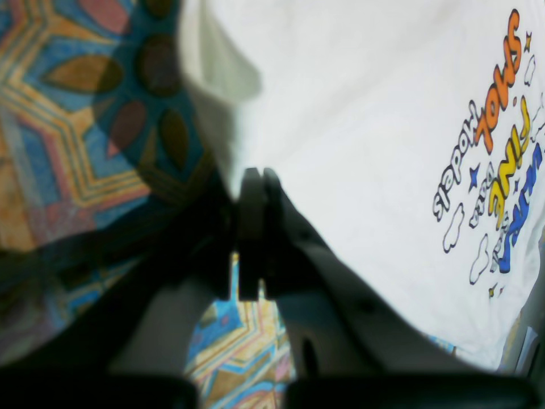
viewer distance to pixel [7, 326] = 3 in
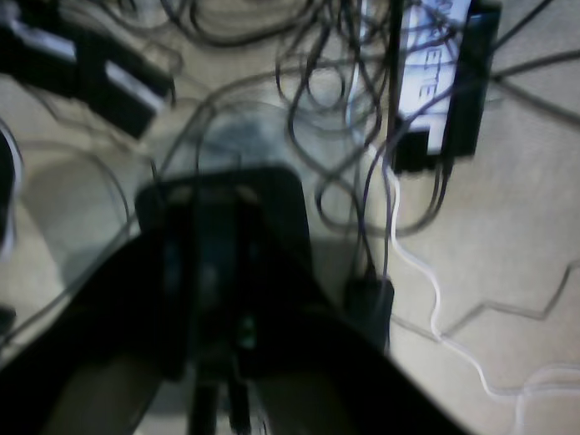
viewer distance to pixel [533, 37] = 14 in
